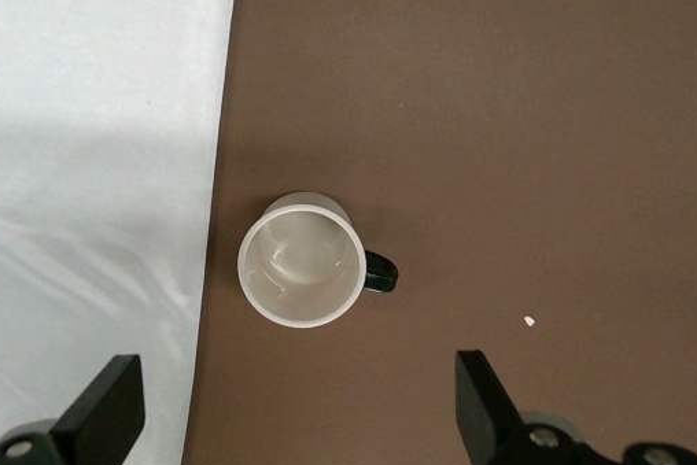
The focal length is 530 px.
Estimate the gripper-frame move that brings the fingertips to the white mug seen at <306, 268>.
left by 0.5in, then down by 2.7in, then forward by 12.3in
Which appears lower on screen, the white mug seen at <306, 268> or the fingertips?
the fingertips
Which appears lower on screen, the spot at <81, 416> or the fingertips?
the spot at <81, 416>
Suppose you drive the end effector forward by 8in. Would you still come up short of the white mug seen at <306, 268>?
yes
